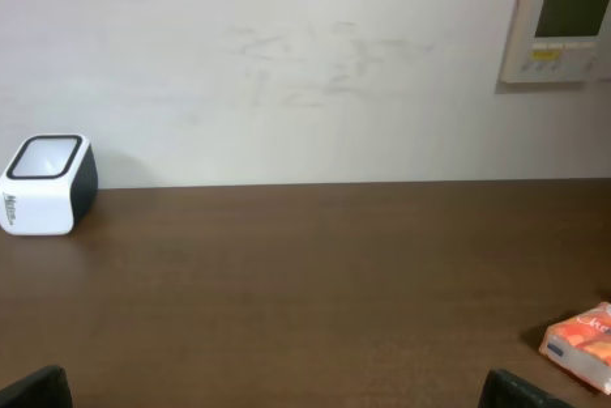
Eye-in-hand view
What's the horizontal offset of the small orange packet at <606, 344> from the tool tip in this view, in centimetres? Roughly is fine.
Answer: right: 24 cm
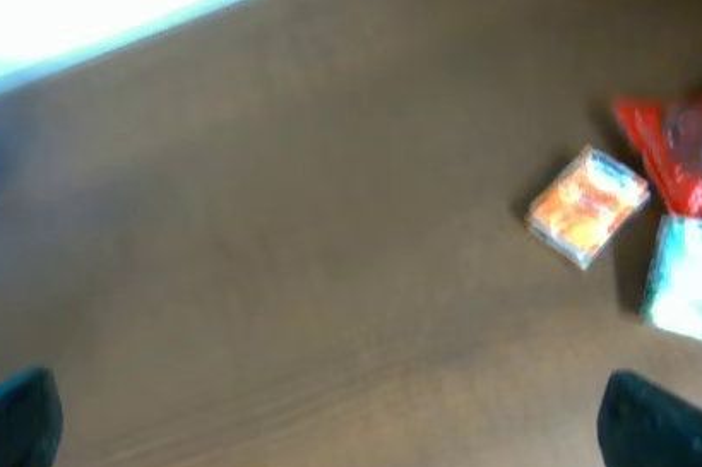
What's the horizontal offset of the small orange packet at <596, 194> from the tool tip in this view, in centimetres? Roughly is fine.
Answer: right: 20 cm
